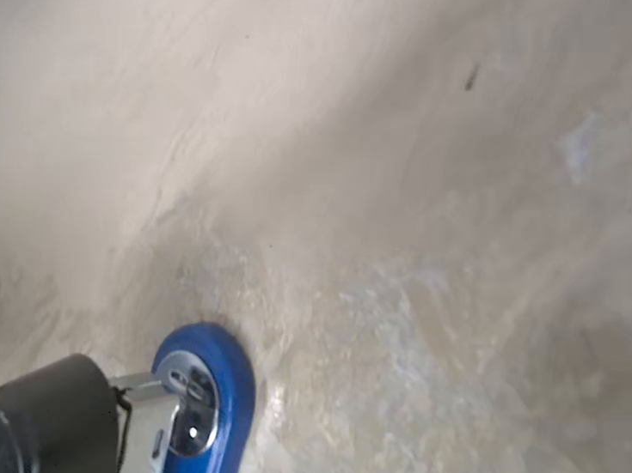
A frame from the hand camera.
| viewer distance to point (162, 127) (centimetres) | 19 |
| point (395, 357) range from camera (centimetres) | 14 |
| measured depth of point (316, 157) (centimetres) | 16 |
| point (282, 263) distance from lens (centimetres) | 16 |
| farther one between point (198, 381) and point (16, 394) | point (198, 381) |
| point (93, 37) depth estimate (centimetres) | 22 |
